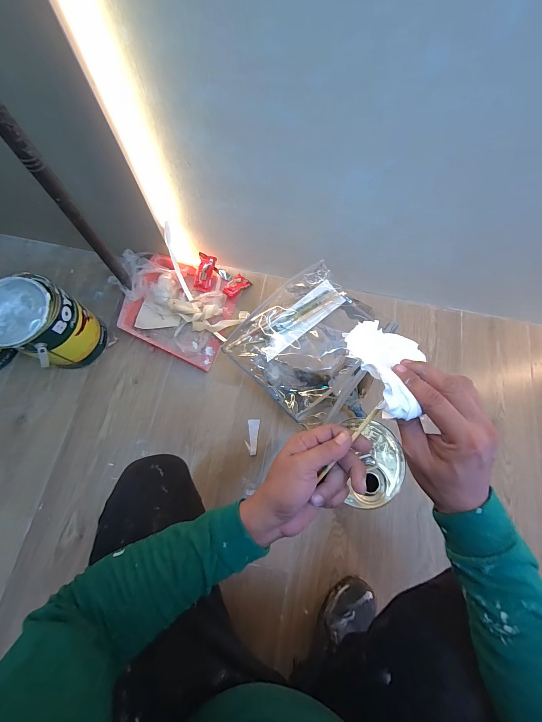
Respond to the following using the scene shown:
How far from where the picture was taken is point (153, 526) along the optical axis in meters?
0.40

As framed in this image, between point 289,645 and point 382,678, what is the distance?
1.230 feet

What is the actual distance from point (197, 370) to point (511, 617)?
71.2cm

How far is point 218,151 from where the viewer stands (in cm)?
55.2

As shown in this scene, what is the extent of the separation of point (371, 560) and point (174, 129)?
979 millimetres

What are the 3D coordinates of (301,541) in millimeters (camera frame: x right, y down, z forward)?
(74, 421, 682)

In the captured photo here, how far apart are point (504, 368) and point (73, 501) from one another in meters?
1.19

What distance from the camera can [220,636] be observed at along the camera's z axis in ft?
1.30

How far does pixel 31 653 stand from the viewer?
9.87 inches

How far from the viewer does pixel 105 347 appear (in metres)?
0.81

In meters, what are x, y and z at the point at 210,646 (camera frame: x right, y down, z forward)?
(-0.078, 0.371, 0.385)

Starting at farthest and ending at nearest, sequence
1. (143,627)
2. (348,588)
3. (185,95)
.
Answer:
(348,588), (185,95), (143,627)

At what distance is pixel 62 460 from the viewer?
730 millimetres

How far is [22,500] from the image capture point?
70.7 centimetres

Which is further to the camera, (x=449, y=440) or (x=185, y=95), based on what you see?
(x=185, y=95)

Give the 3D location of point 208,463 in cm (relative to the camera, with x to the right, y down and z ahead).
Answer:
(-15.5, 25.5, 73.2)

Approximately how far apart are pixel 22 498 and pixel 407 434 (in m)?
0.87

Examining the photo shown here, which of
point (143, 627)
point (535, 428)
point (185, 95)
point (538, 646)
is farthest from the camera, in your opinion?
point (535, 428)

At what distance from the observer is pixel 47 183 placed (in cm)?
47.1

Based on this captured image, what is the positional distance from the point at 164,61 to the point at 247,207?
0.28 meters

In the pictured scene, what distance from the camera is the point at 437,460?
0.876 feet

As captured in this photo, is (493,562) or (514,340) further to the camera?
(514,340)

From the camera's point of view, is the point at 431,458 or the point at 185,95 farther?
the point at 185,95
